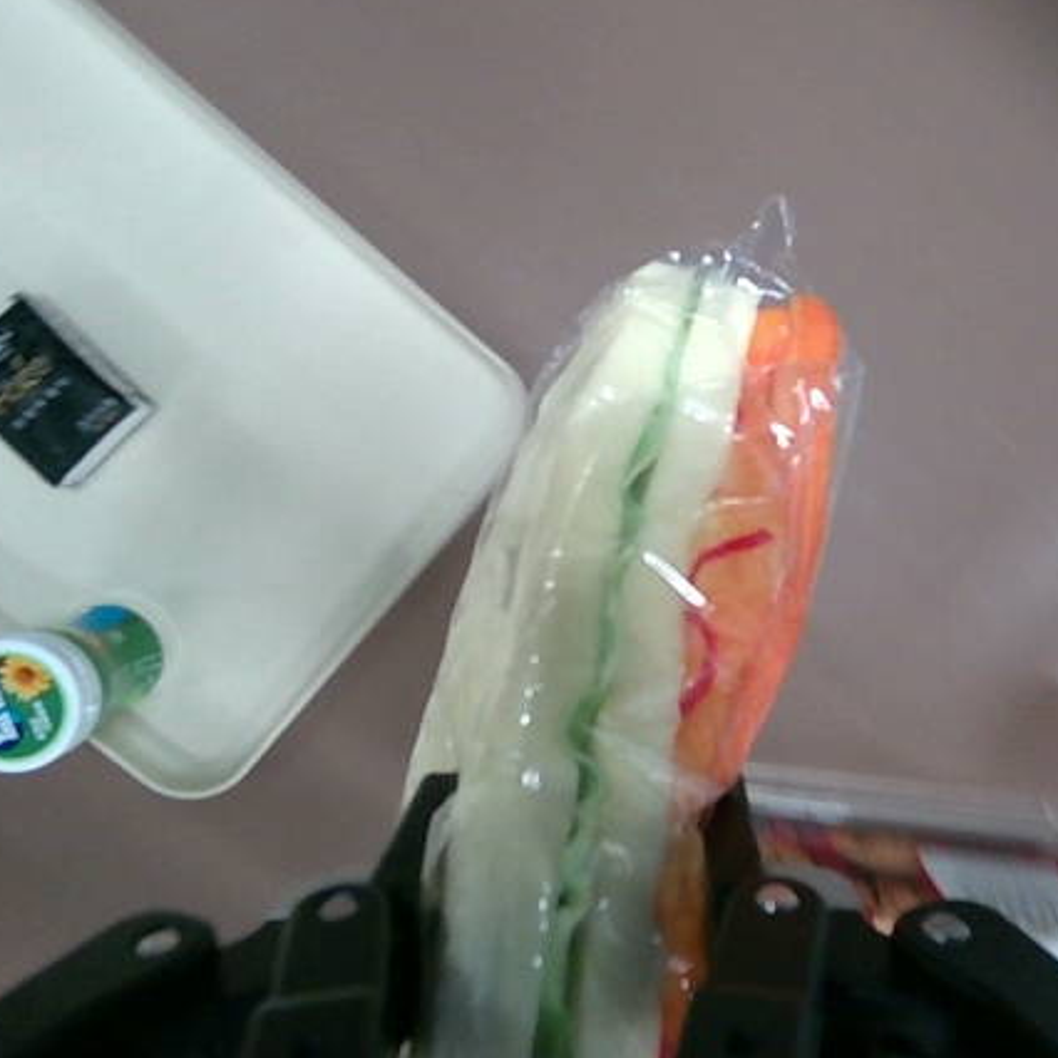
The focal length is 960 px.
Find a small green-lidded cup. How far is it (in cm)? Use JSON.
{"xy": [23, 709], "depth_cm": 37.7}
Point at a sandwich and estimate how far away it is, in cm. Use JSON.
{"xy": [634, 634], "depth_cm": 14.1}
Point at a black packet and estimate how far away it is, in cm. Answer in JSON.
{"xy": [43, 393], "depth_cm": 42.2}
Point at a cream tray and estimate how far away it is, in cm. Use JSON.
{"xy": [269, 512], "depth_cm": 46.1}
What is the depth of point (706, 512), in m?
0.15
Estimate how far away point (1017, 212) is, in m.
0.48
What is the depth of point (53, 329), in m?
0.42
